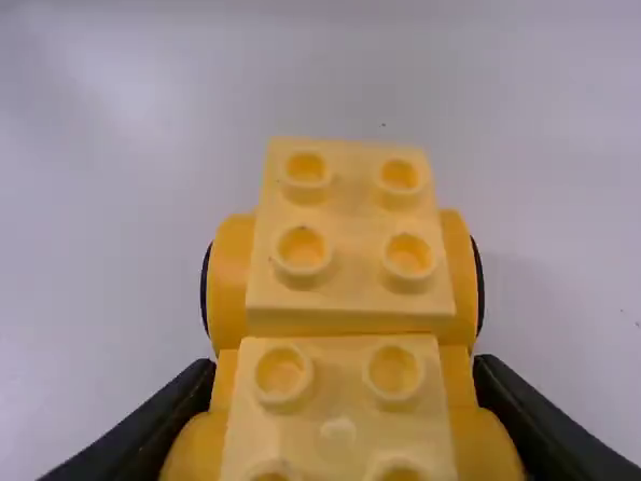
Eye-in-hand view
To face the car located at 351,239 head-on, the hand should translate 0 mm to the right and 38 mm up.
Measured from the camera, the car located at 351,239 is 75 mm away.
